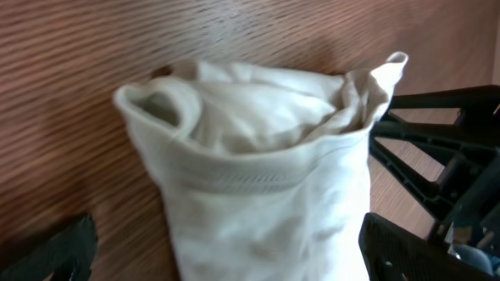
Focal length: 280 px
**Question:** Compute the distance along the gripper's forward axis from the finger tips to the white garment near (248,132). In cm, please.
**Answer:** 4.4

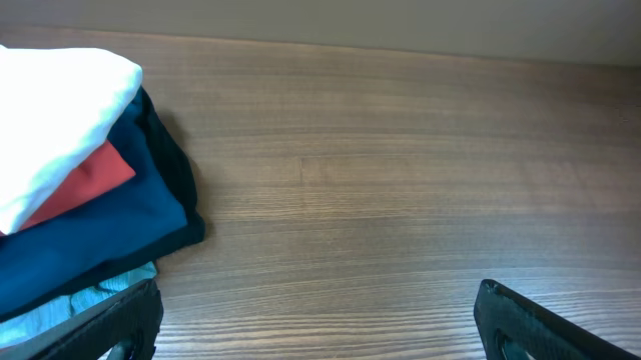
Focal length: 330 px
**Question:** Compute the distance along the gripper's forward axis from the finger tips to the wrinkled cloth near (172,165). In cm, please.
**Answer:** 28.5

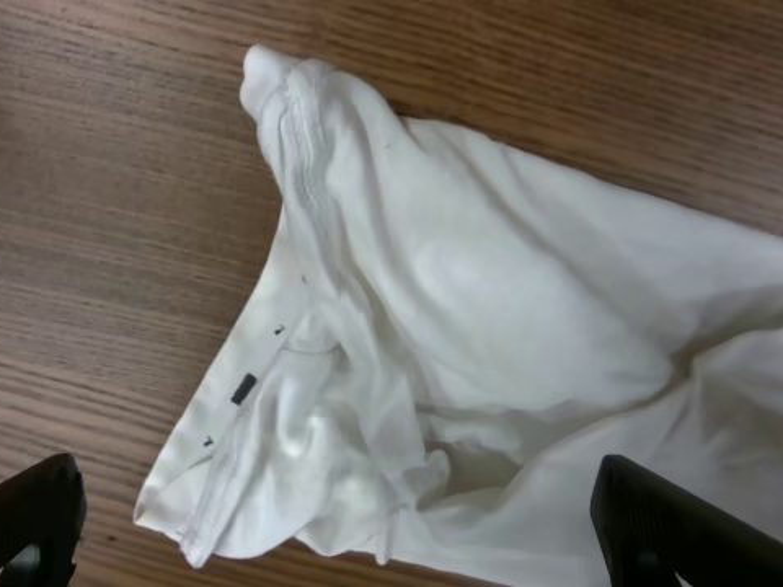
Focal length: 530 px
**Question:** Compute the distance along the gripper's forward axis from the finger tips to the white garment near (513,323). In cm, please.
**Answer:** 7.9

